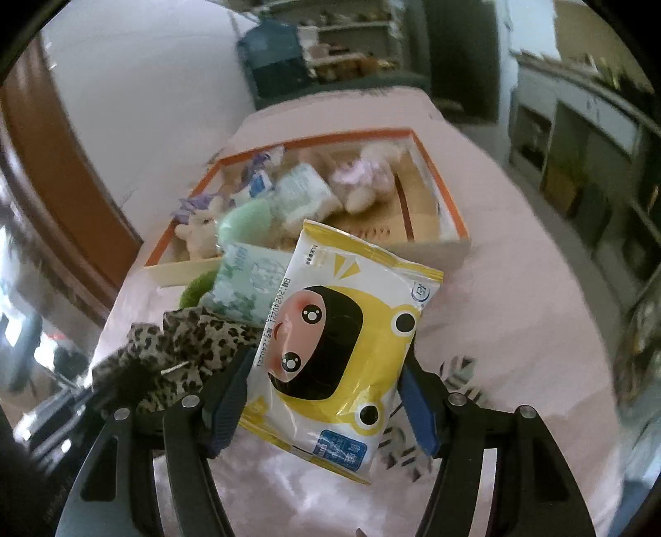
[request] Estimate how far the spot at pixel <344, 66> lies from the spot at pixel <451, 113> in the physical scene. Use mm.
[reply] about 1060 millimeters
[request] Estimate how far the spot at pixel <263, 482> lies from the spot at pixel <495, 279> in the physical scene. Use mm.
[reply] about 219 millimeters
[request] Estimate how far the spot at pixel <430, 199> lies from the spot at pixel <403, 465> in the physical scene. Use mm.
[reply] about 229 millimeters
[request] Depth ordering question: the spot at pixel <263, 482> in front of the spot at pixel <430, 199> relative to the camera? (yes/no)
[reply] yes
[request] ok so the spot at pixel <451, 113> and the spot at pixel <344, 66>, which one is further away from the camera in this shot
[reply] the spot at pixel <451, 113>
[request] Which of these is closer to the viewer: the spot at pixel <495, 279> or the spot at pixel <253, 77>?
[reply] the spot at pixel <495, 279>
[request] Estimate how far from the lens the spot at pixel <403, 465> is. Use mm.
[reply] about 111 millimeters
